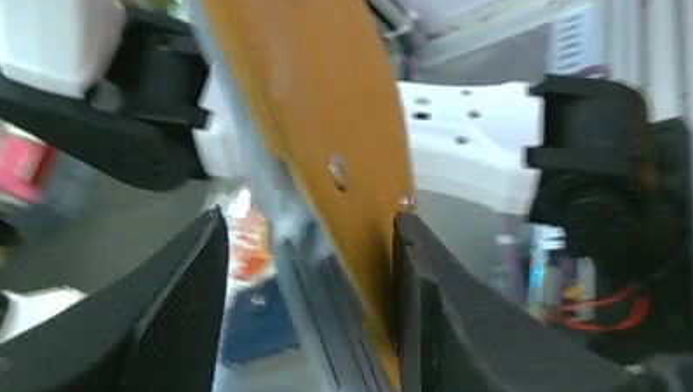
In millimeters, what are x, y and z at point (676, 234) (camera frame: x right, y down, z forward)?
(202, 23, 462)

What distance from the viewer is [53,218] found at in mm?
3532

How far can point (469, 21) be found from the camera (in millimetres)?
774

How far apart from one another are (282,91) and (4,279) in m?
3.877

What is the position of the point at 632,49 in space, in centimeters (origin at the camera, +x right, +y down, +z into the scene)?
(23.5, -12.1, 60.6)

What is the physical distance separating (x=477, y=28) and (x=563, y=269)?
12.18 inches

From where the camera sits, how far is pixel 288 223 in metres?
0.120

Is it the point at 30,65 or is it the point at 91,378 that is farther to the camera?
the point at 30,65

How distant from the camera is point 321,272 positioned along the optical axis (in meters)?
0.126

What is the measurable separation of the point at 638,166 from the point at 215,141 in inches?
9.23

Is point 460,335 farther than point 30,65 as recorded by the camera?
No

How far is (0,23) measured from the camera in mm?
381

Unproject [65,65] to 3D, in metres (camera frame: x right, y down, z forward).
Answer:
(-0.152, -0.071, 0.399)

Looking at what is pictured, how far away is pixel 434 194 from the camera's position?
67.4cm

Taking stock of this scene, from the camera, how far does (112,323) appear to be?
0.089 metres

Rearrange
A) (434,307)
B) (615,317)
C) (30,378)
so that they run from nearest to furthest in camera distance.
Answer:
(30,378)
(434,307)
(615,317)

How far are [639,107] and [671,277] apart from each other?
127 mm

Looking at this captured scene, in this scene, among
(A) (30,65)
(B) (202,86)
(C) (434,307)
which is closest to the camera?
(C) (434,307)

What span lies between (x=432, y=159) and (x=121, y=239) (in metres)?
2.723

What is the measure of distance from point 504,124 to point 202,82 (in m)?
0.180

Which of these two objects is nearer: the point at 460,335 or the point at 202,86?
the point at 460,335

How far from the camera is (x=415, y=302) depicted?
10.9 cm

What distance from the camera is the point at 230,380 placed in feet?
2.400
